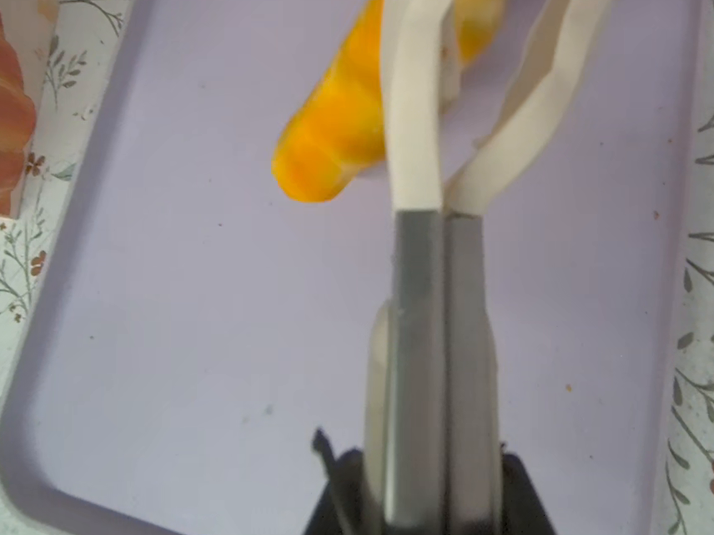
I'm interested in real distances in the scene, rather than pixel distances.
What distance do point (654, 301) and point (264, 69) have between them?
0.653 feet

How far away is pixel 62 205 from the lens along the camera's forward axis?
0.281 meters

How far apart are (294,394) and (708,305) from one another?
168 mm

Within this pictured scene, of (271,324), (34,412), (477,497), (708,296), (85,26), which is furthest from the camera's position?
(85,26)

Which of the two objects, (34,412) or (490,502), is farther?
(34,412)

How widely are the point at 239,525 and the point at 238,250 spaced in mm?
103

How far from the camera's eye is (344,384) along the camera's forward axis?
0.242 m

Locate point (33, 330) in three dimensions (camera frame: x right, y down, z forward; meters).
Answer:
(-0.142, 0.023, 0.281)

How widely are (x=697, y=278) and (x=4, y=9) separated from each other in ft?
1.114

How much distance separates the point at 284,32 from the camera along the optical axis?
268 millimetres

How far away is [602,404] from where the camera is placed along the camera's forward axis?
21.1cm

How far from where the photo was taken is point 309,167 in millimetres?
212

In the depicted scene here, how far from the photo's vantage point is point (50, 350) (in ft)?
0.939

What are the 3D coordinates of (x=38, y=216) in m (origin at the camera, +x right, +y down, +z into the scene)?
(-0.156, -0.027, 0.304)

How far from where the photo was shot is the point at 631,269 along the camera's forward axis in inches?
8.28

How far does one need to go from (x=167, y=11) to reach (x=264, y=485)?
0.715 ft

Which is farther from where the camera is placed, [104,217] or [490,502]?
[104,217]

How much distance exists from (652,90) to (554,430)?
134mm

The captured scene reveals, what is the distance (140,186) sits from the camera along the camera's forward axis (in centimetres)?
28.3

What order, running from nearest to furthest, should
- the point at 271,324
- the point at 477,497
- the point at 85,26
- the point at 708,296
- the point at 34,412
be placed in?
1. the point at 477,497
2. the point at 708,296
3. the point at 271,324
4. the point at 34,412
5. the point at 85,26

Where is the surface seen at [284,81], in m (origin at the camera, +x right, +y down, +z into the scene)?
(-0.033, -0.084, 0.265)

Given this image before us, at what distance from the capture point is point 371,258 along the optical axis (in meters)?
0.243
